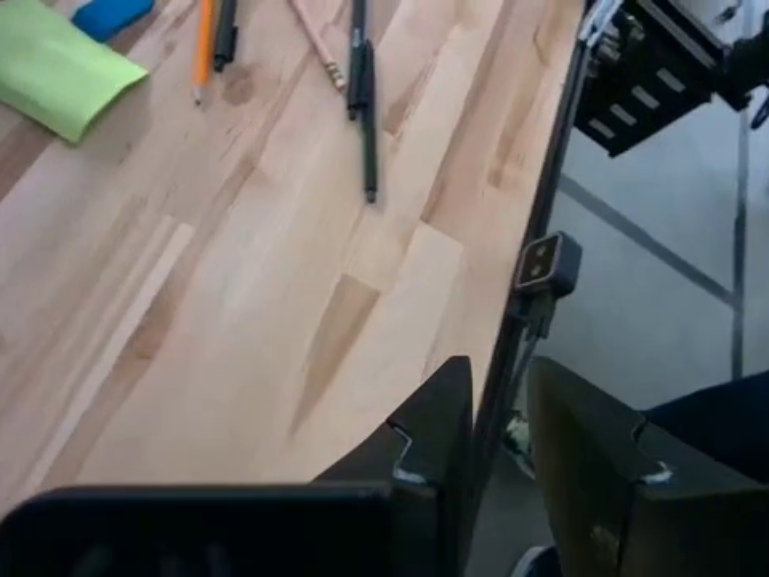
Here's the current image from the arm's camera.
[request] Estimate the gripper-frame move that brings the fingertips to the black pen at (x=370, y=159). Measure in metres. Return JSON. Positive means right and up and forward.
[reply] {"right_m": -0.081, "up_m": 0.016, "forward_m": 0.310}
[request] In this image, how far are the gripper's fingertips from the orange pen at (x=204, y=50) (metres)? Return JSON.
[reply] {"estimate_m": 0.360}
[request] Is the gripper going to be short of the pale pencil at (x=332, y=66) even after moving 0.2 m in the direction it points? Return JSON.
[reply] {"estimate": true}
[request] To point directly at the pale pencil at (x=332, y=66), which way does the arm need to shift in the wrist camera view, upward or downward? Return JSON.
[reply] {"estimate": "up"}
[request] So is the pale pencil at (x=332, y=66) left of the fingers, or right of them? Return JSON.
[reply] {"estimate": "left"}
